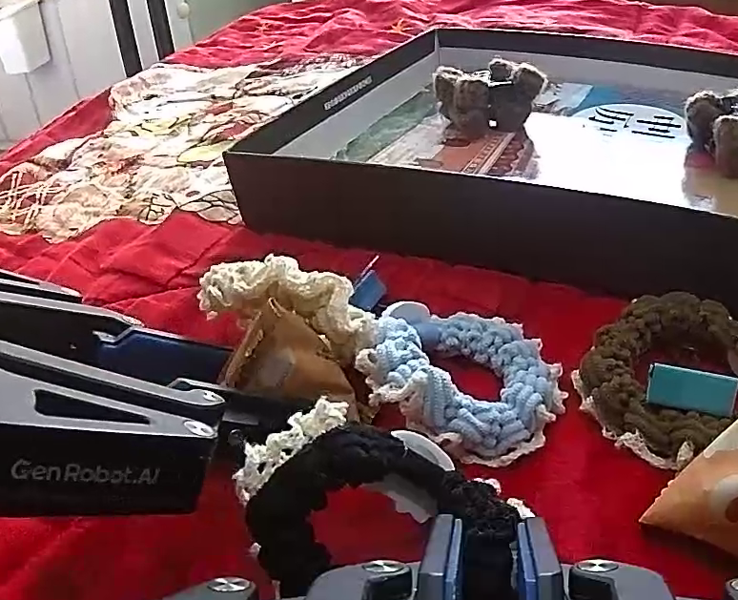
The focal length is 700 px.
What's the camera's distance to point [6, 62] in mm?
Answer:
Close to 2659 millimeters.
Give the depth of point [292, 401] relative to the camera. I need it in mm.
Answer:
It's 199 millimeters away.
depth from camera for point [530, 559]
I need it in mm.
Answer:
It's 103 millimeters away.
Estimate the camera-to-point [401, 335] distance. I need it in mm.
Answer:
Close to 211 millimeters.
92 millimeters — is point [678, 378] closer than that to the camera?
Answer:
no
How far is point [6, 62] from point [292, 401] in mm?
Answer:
About 3103 millimeters, straight-line.
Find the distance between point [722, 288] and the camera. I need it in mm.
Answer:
Approximately 227 millimeters.
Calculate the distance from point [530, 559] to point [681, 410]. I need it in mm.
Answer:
My estimate is 108 millimeters.
